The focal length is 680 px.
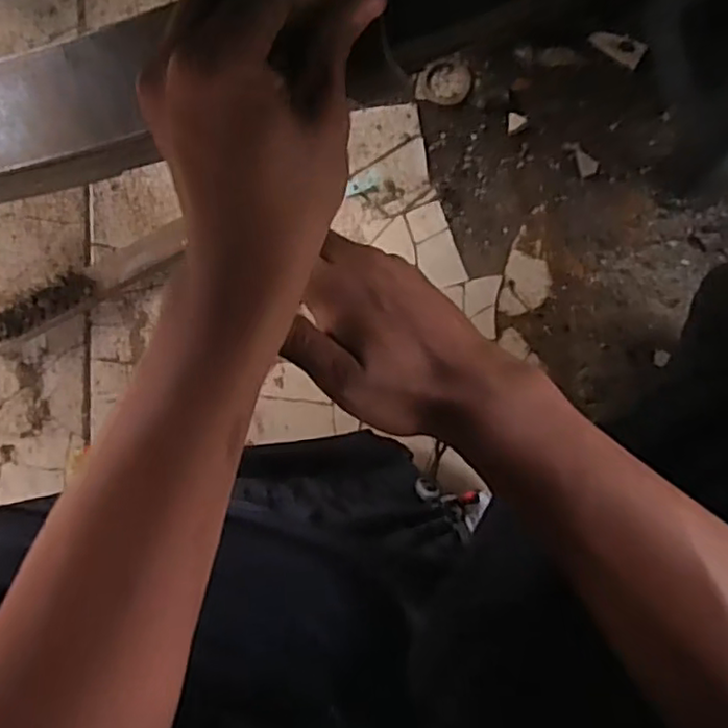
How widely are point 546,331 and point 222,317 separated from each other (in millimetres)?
357

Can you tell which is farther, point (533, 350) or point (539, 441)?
point (533, 350)

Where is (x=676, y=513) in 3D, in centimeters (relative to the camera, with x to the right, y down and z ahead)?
(13.5, 6.3, 32.2)

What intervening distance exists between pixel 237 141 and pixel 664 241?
1.411 feet

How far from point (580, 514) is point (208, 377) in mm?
178

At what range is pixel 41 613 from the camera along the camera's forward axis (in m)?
0.251

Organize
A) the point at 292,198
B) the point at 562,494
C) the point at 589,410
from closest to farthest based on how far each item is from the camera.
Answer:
the point at 292,198, the point at 562,494, the point at 589,410

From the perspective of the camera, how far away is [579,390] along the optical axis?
0.554m

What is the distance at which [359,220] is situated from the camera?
55.9 cm

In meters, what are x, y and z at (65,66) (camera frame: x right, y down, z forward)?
(-0.148, -0.148, 0.313)

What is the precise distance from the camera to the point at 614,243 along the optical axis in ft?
1.838

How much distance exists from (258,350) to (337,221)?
0.315 m

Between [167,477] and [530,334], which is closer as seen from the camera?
[167,477]

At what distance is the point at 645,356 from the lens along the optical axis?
0.553 metres

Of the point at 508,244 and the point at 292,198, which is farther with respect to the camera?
the point at 508,244

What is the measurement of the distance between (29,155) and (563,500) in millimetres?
302

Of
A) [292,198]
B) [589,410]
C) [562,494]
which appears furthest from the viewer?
[589,410]

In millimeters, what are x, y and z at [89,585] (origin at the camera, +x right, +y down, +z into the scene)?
(-101, 80, 253)

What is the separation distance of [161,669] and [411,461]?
254 mm

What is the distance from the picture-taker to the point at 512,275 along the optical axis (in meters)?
0.561

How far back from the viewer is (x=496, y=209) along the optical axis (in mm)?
564

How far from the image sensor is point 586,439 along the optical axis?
13.16 inches

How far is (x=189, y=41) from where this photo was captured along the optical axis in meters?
0.223
